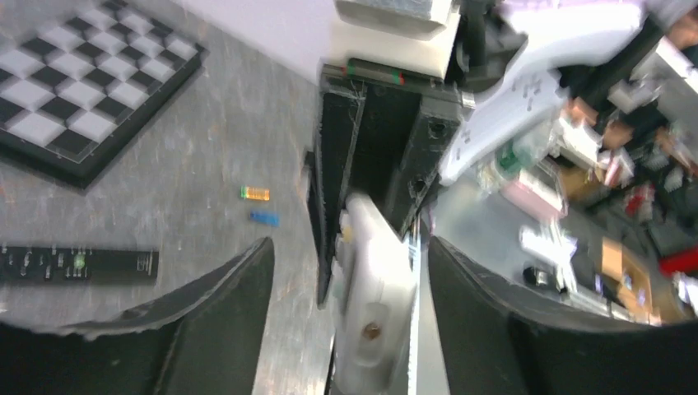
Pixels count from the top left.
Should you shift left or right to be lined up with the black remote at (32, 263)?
left
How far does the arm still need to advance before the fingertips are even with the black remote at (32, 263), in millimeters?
88mm
